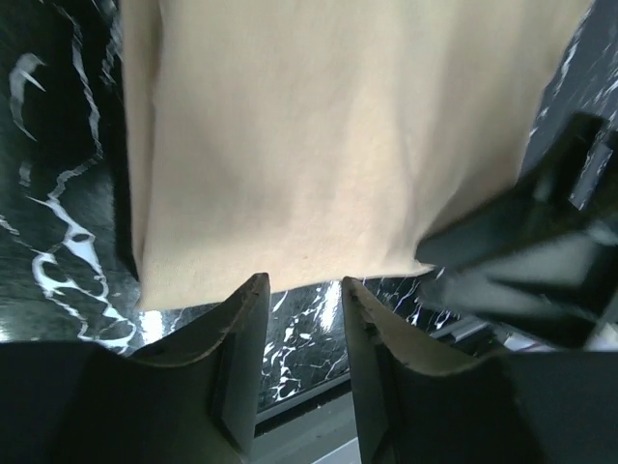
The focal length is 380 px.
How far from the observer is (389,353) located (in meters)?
0.073

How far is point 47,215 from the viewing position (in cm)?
14.8

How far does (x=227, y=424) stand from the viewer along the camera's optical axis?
7.9cm

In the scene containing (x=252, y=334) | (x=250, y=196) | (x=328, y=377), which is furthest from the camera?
(x=328, y=377)

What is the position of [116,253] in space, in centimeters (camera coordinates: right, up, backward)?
(-9.0, -0.8, -17.3)

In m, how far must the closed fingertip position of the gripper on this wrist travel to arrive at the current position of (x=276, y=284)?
0.057

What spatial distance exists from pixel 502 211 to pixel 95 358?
22.2 centimetres

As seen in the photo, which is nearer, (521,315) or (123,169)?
(123,169)

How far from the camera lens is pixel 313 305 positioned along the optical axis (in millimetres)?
282

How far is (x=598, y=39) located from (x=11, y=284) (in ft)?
1.381

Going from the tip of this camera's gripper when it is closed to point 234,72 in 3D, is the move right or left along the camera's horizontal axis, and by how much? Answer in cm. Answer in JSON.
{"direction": "left", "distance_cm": 2.7}

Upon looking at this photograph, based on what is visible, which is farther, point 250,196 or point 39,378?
point 250,196

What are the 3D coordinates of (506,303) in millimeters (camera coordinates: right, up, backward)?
(97, -33, -185)

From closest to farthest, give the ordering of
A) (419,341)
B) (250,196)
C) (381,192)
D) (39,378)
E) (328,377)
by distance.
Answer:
1. (39,378)
2. (419,341)
3. (250,196)
4. (381,192)
5. (328,377)

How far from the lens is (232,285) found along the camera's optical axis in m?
0.188

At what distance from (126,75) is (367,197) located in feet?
0.411

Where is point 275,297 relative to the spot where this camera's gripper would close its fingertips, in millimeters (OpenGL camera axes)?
(-21, -22, -103)

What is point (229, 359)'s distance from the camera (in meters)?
0.080

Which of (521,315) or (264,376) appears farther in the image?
(264,376)

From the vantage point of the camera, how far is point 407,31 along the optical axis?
6.77 inches

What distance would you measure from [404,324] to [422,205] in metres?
0.151

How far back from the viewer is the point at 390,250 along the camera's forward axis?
0.768 ft

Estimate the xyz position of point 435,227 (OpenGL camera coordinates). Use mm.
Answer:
(82, 5, -246)

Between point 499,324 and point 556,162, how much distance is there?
3.65 inches

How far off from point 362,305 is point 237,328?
0.121 ft

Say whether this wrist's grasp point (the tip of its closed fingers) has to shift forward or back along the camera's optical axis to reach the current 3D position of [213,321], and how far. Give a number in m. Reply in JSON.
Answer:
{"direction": "back", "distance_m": 0.055}

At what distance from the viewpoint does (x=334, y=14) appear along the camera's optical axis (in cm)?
14.9
